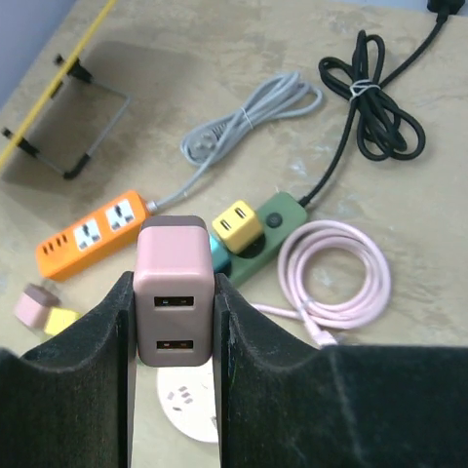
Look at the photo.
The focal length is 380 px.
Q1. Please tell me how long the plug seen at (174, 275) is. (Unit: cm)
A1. 5.5 cm

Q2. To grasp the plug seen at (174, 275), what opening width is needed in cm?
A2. 2.5 cm

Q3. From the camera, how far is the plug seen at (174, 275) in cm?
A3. 11.9 cm

